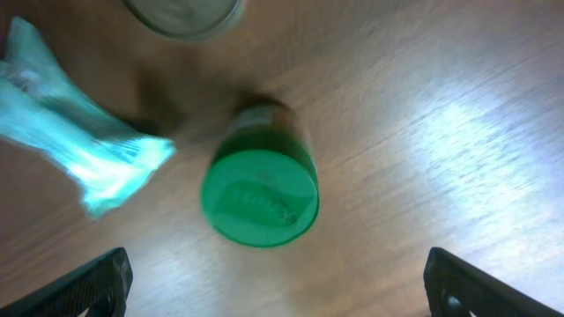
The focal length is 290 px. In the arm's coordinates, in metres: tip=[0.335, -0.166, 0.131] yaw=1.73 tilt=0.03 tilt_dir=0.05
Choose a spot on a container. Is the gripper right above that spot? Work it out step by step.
Container: at (261, 187)
Going straight down, the gripper lands at: (280, 176)
Error right in the picture: about -0.009 m
Error up in the picture: about -0.007 m
Picture right, in the arm's axes = (cos(yaw), sin(yaw)) = (cos(1.73), sin(1.73)) = (-0.159, 0.987)
Picture up, in the arm's axes = (-sin(yaw), cos(yaw)) = (-0.987, -0.159)
Move = error right * picture right + error up * picture up = -0.009 * (-0.159, 0.987) + (-0.007) * (-0.987, -0.159) = (0.008, -0.008) m
Target = tip + move = (0.335, -0.166) + (0.008, -0.008) = (0.343, -0.174) m
Length of the move = sqrt(0.008^2 + (-0.008)^2) = 0.011 m
Lined up (within 0.02 m)? 0.011 < 0.02, so yes
